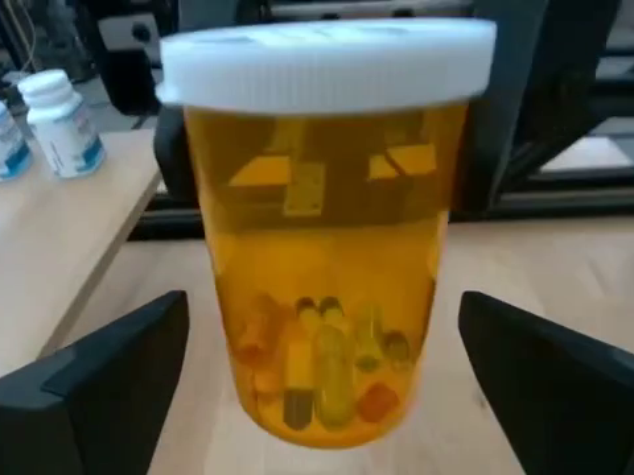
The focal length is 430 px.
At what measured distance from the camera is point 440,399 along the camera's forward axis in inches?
13.39

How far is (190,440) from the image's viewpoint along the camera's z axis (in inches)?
12.81

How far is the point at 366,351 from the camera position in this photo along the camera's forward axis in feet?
0.240

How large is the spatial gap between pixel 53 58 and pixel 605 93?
15.255ft

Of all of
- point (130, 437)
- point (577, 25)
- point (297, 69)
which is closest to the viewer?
point (297, 69)

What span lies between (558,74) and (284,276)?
0.294 ft

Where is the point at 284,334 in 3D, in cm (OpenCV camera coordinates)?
(-0.6, 1.6, 7.2)

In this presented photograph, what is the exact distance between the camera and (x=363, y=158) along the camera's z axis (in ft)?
0.196

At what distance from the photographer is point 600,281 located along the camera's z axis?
422 mm

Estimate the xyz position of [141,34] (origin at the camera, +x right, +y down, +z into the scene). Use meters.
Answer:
(-0.057, -0.066, 0.135)

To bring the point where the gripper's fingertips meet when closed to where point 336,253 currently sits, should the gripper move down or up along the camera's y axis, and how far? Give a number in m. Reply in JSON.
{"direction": "up", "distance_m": 0.018}

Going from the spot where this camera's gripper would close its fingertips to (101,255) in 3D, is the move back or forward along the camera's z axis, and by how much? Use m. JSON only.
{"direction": "forward", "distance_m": 0.170}

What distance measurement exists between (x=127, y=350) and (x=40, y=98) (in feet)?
1.143

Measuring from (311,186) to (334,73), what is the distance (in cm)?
1.6

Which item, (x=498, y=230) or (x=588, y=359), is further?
(x=498, y=230)

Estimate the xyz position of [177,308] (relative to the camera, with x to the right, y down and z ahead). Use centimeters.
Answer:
(-3.3, 1.7, 9.8)

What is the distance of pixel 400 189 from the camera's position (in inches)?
2.46

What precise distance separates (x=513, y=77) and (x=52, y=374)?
0.085 m

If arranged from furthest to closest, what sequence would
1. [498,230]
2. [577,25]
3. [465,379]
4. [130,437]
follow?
1. [498,230]
2. [465,379]
3. [577,25]
4. [130,437]

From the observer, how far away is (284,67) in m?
0.053

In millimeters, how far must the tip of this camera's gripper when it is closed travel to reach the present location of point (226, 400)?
278

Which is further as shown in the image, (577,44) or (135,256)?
(135,256)

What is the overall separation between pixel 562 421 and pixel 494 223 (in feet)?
1.494

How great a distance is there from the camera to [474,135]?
0.220 feet

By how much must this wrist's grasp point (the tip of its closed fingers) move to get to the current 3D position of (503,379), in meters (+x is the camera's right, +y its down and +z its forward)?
(0.038, 0.009, -0.019)

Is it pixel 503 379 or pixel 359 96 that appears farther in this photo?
pixel 503 379

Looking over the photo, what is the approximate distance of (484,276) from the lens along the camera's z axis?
0.438 m
